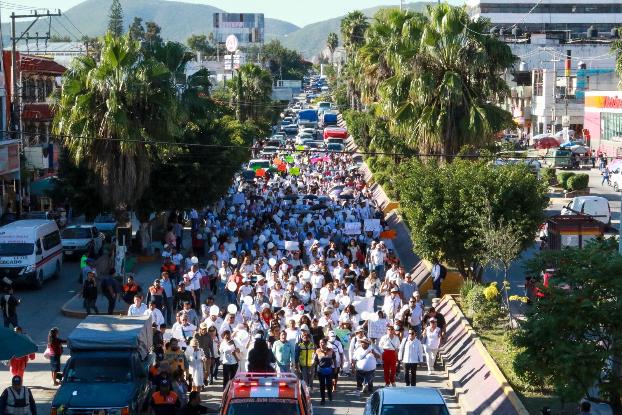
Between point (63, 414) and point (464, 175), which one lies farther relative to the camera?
point (464, 175)

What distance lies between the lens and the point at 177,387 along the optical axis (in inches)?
470

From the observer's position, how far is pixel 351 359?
1447 centimetres

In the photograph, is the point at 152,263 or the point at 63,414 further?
the point at 152,263

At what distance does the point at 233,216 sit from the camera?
99.1 feet

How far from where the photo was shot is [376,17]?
40781 millimetres

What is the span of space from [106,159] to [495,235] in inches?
524

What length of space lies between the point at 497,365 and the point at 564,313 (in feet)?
16.0

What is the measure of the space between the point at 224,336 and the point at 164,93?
1308 cm

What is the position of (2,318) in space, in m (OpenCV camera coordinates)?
(-7.92, 2.86, 20.12)

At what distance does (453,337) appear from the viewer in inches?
686

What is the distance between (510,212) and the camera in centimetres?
1908

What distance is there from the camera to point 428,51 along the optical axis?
2398cm

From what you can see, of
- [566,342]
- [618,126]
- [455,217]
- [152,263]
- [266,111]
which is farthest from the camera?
[266,111]

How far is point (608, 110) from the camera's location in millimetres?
57406

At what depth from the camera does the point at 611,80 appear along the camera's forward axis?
230 ft

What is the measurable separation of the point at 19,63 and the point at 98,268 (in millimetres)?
21922

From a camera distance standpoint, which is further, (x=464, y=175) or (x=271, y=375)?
(x=464, y=175)

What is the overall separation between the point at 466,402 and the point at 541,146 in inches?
1623

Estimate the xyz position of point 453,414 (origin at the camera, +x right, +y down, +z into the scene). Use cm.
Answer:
(243, 353, 1341)

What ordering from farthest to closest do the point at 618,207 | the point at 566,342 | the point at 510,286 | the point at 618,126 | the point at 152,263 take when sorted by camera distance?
the point at 618,126 → the point at 618,207 → the point at 152,263 → the point at 510,286 → the point at 566,342

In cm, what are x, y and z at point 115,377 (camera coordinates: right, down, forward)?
(-304, 264, 1218)

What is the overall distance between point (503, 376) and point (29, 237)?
1507 centimetres
